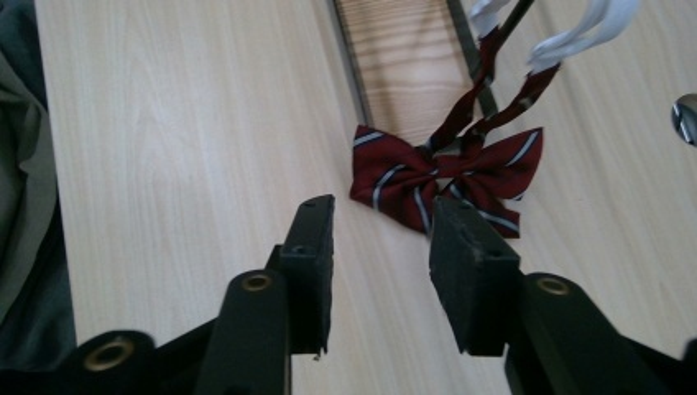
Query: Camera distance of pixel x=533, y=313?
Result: 0.063 m.
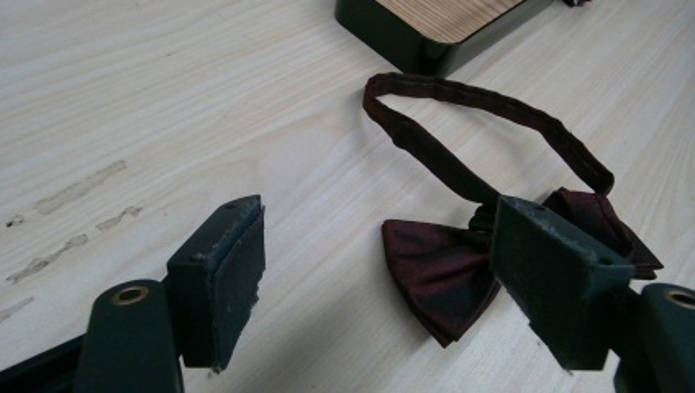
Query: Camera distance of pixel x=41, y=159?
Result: 0.163 m.
